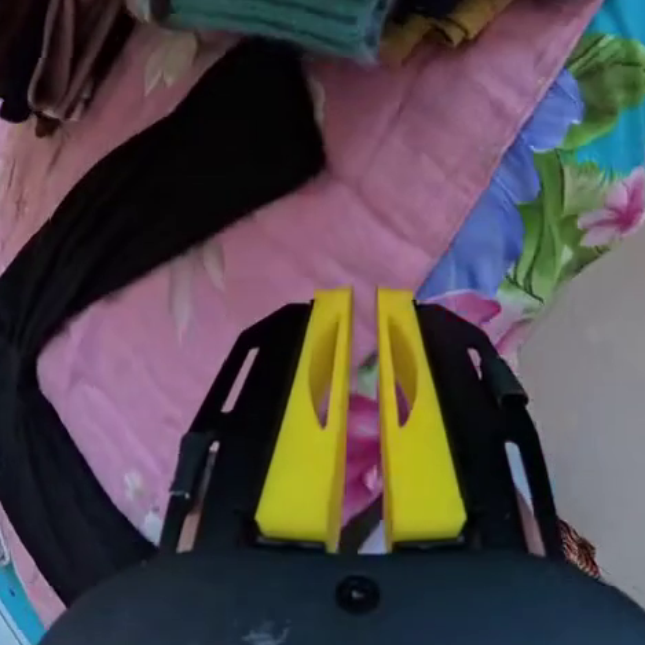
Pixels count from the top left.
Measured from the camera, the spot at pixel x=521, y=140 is 17.7 cm away.
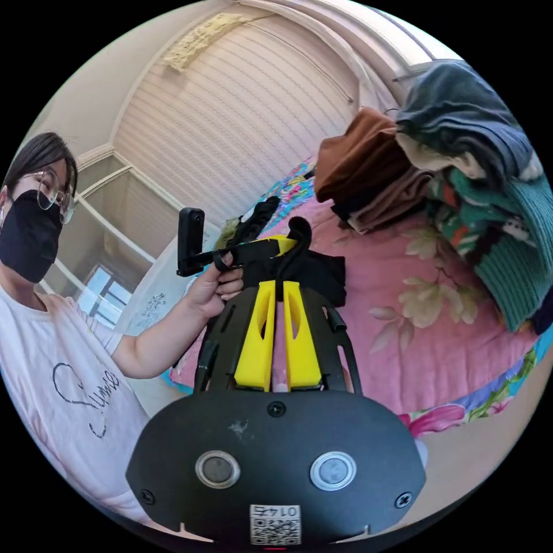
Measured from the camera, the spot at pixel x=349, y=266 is 33.9 cm away.
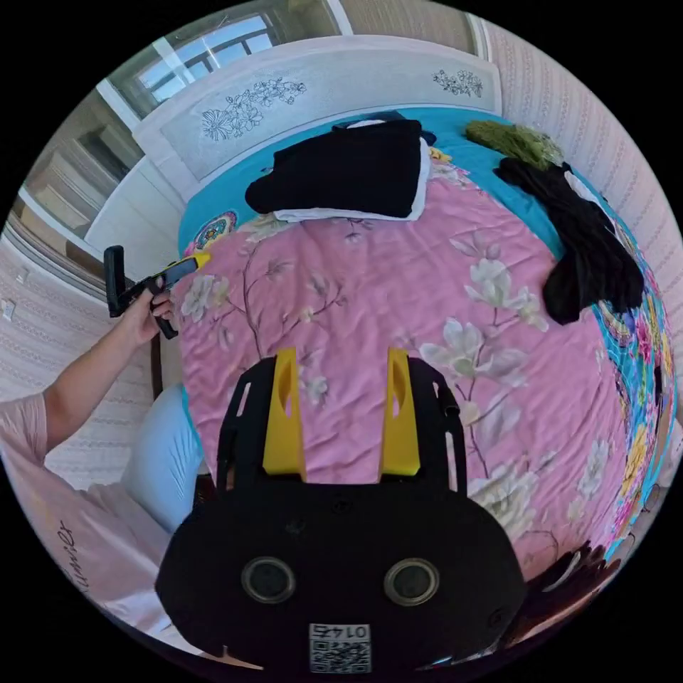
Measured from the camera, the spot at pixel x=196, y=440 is 36.1 cm away.
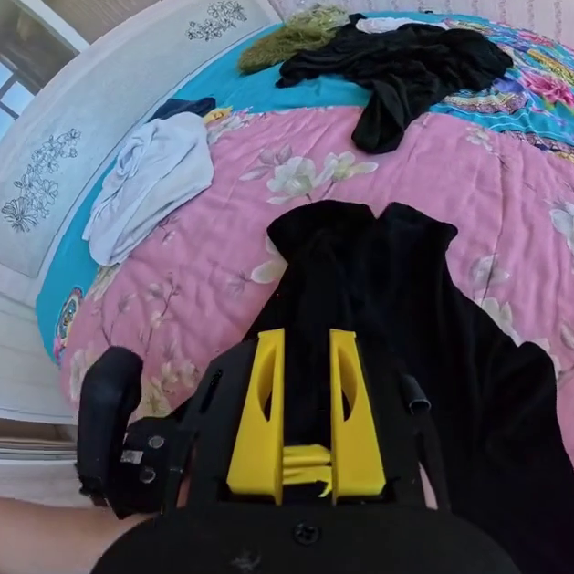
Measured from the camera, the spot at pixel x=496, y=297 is 20.6 cm away.
